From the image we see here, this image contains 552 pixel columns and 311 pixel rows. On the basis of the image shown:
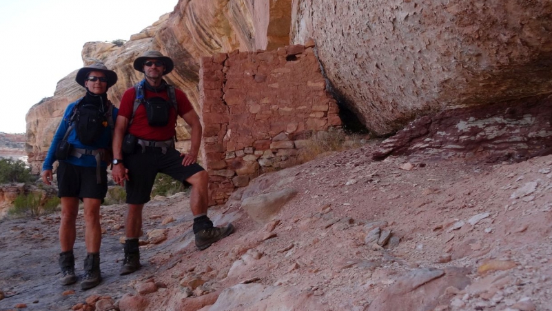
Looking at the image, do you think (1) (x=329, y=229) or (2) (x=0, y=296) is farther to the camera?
(2) (x=0, y=296)

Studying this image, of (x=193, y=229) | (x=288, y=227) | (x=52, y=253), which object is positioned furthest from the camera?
(x=52, y=253)

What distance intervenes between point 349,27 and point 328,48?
777 millimetres

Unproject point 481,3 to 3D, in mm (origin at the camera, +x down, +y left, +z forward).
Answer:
(-895, -1207, 2572)

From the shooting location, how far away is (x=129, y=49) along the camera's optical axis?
16.0 meters

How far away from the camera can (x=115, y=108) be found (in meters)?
3.48

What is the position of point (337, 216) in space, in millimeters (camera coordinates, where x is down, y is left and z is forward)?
(372, -374, 2719)

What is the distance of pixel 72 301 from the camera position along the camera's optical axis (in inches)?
111

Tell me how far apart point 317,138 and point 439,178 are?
2.13 metres

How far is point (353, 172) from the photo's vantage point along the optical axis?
3696 mm

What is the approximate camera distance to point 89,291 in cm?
294

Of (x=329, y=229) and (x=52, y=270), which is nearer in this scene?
(x=329, y=229)

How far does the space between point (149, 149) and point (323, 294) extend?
205 centimetres

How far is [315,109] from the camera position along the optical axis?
5.18m

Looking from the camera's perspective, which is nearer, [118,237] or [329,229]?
[329,229]

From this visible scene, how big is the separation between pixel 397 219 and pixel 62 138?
2.35 m

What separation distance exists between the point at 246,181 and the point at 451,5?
3.01m

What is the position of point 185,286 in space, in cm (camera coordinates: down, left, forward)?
(68, 47, 237)

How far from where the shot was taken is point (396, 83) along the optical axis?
13.0ft

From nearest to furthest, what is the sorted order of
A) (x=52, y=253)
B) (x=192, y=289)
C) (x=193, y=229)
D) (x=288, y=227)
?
(x=192, y=289), (x=288, y=227), (x=193, y=229), (x=52, y=253)

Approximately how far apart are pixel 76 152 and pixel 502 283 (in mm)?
2837

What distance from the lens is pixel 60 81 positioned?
2319 centimetres

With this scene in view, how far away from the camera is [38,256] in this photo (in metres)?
4.30
